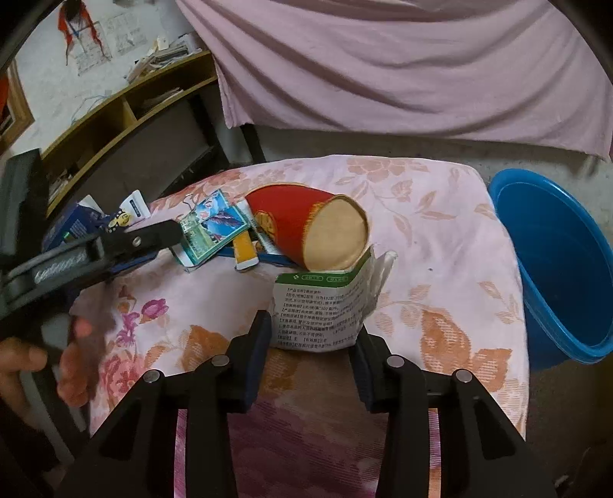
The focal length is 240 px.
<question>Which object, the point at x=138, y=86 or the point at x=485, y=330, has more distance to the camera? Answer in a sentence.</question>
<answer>Of the point at x=138, y=86 and the point at x=485, y=330, the more distant from the viewpoint is the point at x=138, y=86.</answer>
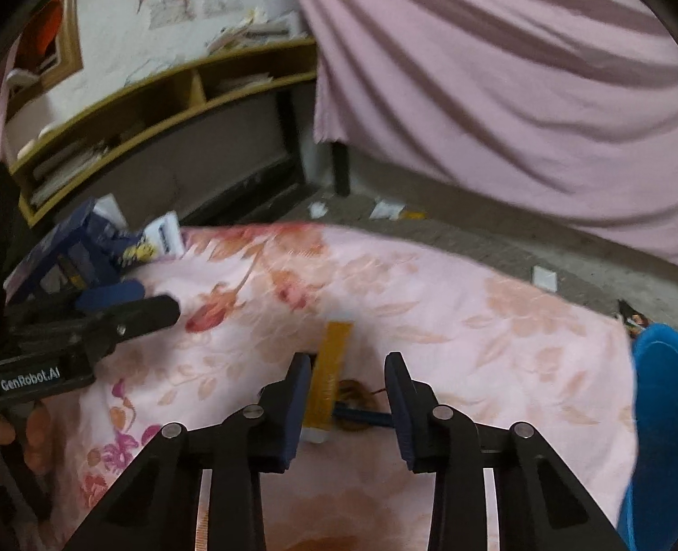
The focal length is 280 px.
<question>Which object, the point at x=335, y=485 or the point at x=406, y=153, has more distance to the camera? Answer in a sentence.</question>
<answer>Of the point at x=335, y=485 and the point at x=406, y=153, the more distant from the viewpoint is the point at x=406, y=153.</answer>
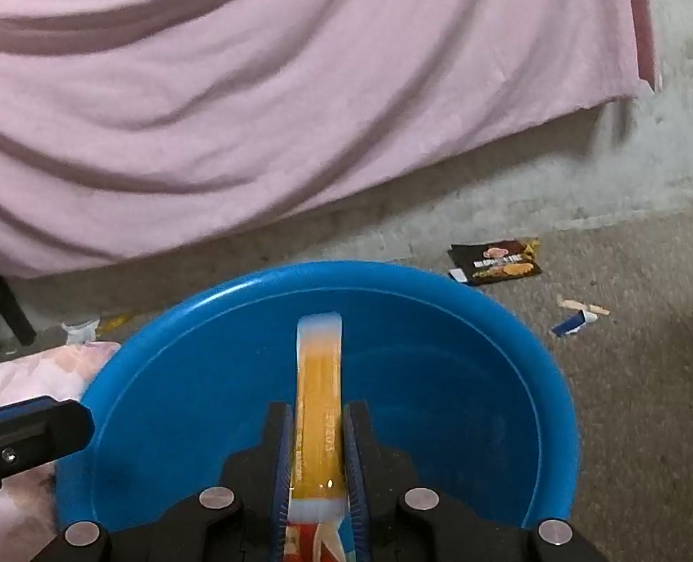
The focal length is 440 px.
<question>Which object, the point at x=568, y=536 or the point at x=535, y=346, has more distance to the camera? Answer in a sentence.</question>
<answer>Of the point at x=568, y=536 and the point at x=535, y=346, the more distant from the viewpoint is the point at x=535, y=346.</answer>
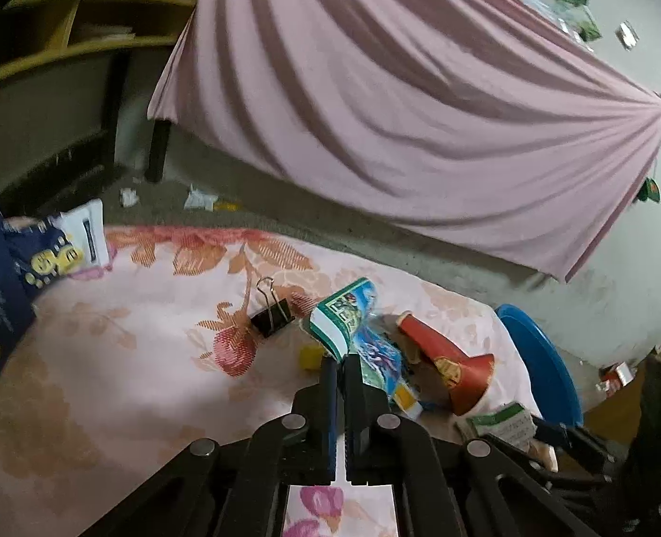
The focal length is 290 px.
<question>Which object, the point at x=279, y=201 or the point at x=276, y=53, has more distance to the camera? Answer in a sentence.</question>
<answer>Of the point at x=279, y=201 and the point at x=276, y=53, the more distant from the viewpoint is the point at x=279, y=201.</answer>
